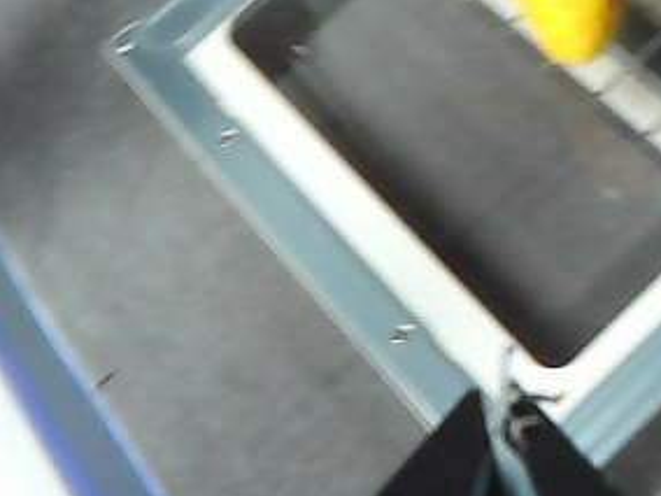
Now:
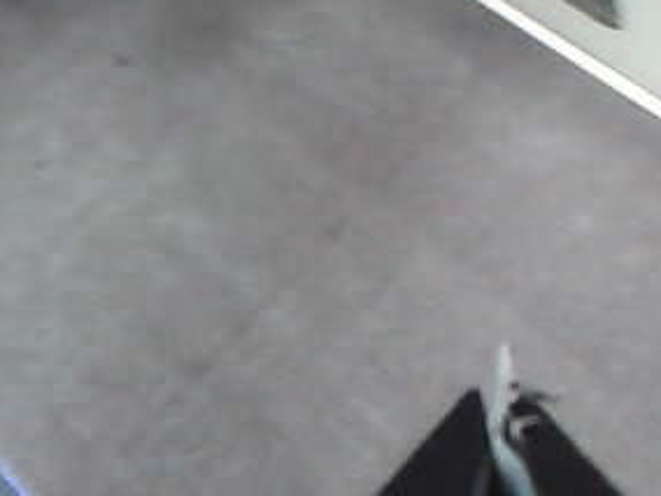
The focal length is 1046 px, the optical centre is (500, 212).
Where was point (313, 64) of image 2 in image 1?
[469, 92]
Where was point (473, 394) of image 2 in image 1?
on the gripper
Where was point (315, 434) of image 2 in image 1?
hidden
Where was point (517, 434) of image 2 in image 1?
on the gripper
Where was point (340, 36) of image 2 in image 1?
[499, 68]
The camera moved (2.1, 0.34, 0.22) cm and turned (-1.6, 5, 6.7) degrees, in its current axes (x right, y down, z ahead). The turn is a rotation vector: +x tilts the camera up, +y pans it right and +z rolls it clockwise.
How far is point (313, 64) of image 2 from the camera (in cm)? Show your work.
Same point in image 1: (469, 92)
Lens distortion: small
Corrected for the turn = (469, 92) rotated by (1.6, -5, -6.7) degrees = (361, 71)
Shift in x = 361 − 313 = 48 px
Pixels from centre = 361 − 500 = -139 px
Depth = (focal length × move right − pixels from centre × move ahead) ÷ shift = (1046 × 2.1 − (-139) × 0.22) ÷ 48 = (2196.6 − (-30.58)) ÷ 48 = 2227.18 ÷ 48 = 46.4 cm
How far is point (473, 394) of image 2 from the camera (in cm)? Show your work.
Same point in image 1: it moves with the camera, so can't triangulate
Depth ≈ 13.2 cm
